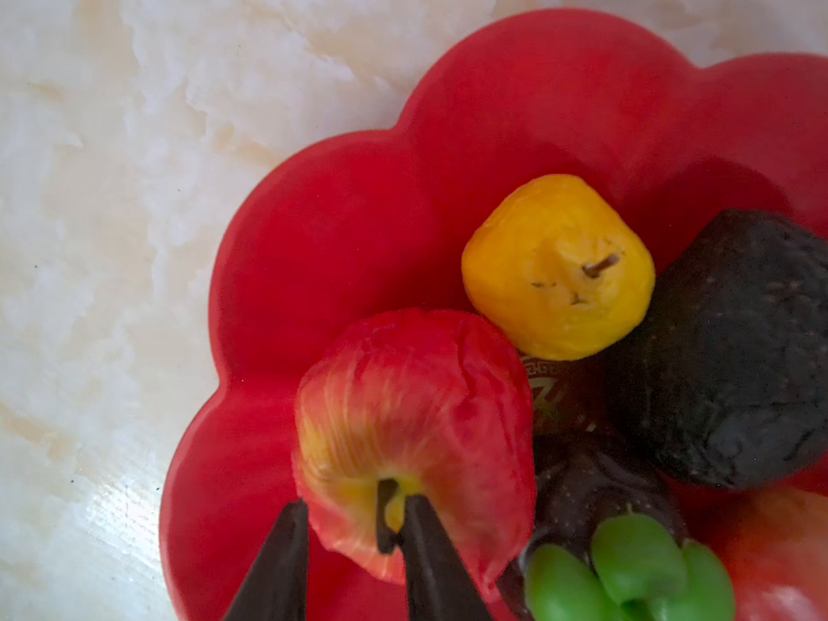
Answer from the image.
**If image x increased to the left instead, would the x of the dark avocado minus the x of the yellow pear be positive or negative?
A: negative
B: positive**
A: negative

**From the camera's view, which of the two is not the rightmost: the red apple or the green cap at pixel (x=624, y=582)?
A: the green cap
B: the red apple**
B: the red apple

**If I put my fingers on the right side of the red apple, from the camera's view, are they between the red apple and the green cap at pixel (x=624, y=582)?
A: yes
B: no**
A: yes

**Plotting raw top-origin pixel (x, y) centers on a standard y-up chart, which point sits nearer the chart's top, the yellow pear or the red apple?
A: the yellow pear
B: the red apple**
B: the red apple

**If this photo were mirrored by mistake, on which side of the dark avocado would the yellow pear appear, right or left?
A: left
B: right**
B: right

